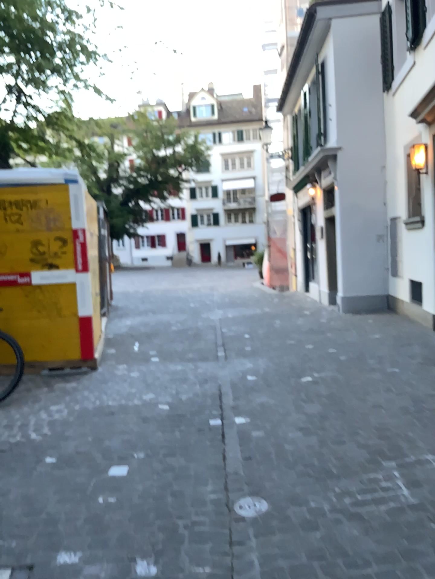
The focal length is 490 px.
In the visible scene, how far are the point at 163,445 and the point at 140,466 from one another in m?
0.36

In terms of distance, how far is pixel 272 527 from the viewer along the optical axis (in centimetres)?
232

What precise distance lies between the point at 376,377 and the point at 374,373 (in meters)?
0.16

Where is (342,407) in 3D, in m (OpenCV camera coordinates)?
(1.00, 0.99, 3.90)

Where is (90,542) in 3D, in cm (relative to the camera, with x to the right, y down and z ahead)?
(-58, 120, 226)

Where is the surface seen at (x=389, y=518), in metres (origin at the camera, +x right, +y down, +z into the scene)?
(0.81, 1.10, 2.29)

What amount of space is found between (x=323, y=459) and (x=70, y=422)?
2.12 metres

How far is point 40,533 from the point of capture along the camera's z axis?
2.35 metres

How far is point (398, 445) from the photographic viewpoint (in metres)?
3.06

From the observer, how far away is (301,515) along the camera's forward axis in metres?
2.39

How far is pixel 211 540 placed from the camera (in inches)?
88.7

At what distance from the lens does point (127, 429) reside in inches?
149

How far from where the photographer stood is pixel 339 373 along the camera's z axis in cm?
489

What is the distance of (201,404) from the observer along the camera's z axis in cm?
433

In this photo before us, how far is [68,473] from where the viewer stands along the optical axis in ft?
9.96
